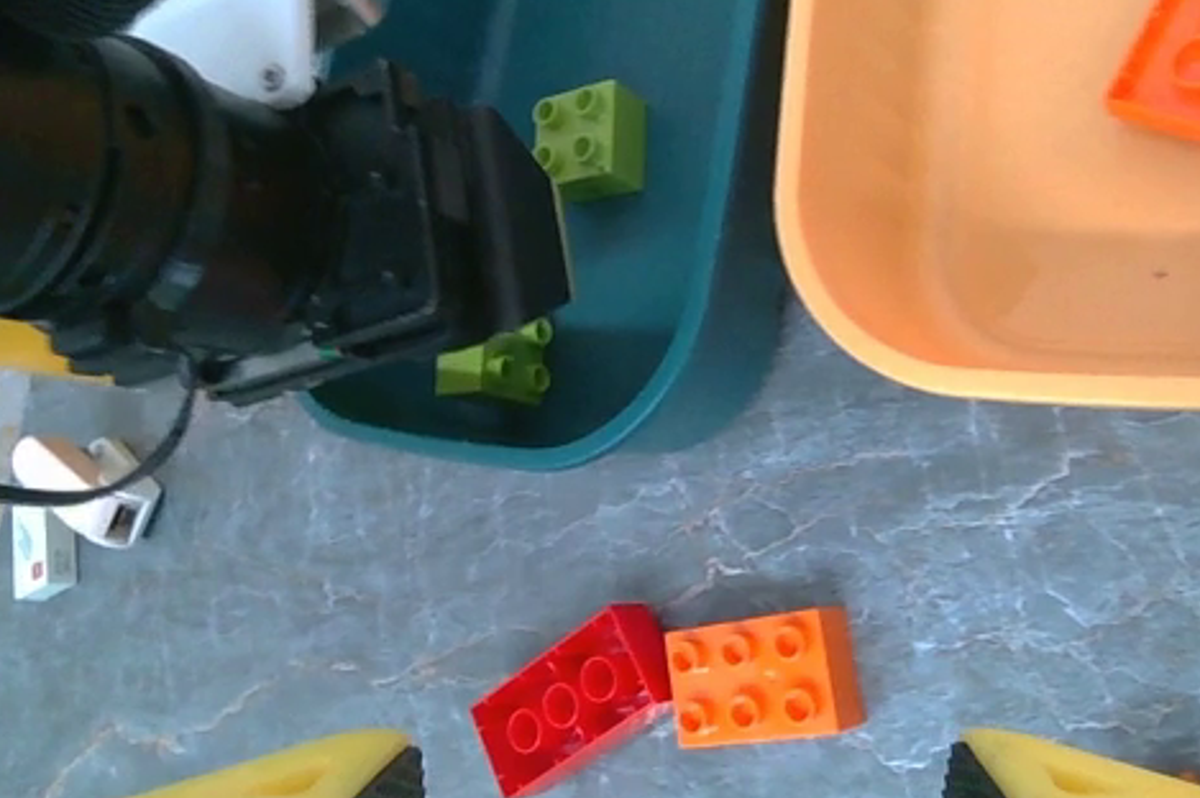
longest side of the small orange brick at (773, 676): 5.0 cm
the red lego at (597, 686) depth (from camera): 29.3 cm
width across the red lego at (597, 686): 3.5 cm
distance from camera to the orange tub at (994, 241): 26.5 cm
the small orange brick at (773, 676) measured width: 3.1 cm
